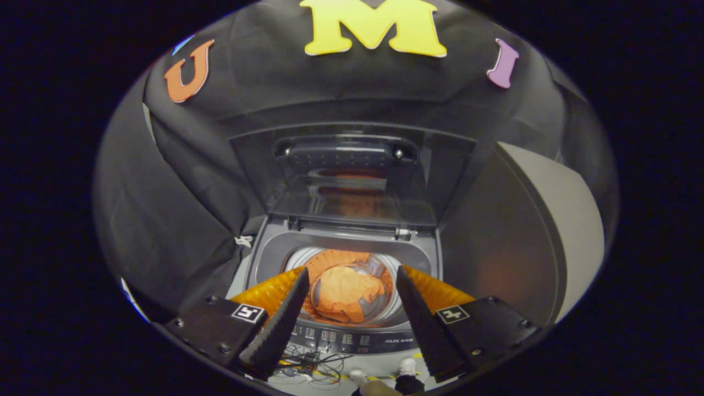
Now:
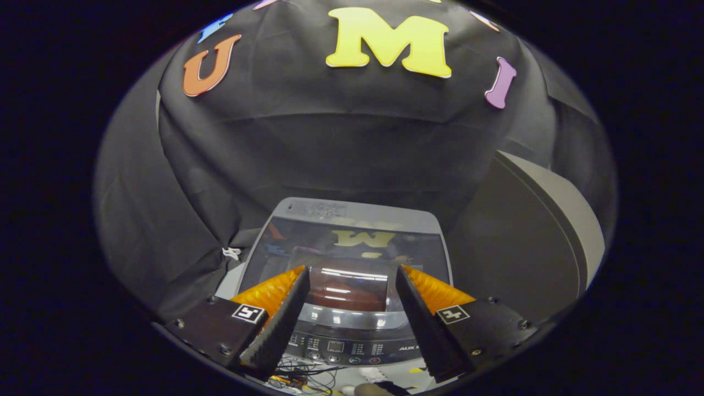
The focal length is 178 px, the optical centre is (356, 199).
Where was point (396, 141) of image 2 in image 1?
[393, 123]
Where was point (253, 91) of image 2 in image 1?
[238, 89]
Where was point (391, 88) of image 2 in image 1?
[380, 71]
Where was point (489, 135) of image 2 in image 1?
[495, 114]
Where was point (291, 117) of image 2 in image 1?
[281, 109]
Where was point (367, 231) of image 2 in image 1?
moved
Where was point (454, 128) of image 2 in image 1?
[454, 108]
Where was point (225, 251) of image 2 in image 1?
[238, 239]
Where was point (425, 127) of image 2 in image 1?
[423, 108]
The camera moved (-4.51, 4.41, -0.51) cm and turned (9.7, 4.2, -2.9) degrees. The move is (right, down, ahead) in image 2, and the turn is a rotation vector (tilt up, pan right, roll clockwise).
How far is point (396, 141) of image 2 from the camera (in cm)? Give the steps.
Same point in image 1: (393, 123)
Lens distortion: too large to triangulate
Depth by eye ≈ 53.3 cm
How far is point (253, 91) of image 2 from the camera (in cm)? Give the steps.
Same point in image 1: (238, 89)
Lens distortion: too large to triangulate
Depth by eye ≈ 37.8 cm
